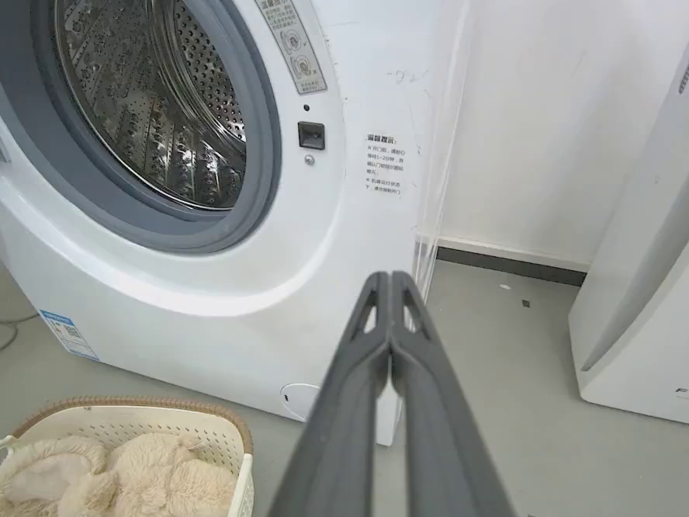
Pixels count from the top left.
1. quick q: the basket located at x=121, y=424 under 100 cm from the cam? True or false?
true
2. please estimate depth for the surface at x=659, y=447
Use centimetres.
55.8 cm
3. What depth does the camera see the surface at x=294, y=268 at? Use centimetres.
42.6 cm
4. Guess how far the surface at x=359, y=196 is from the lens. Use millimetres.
321 mm
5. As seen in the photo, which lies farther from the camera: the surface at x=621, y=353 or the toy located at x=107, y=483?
the surface at x=621, y=353
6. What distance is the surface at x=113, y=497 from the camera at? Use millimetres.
443 mm
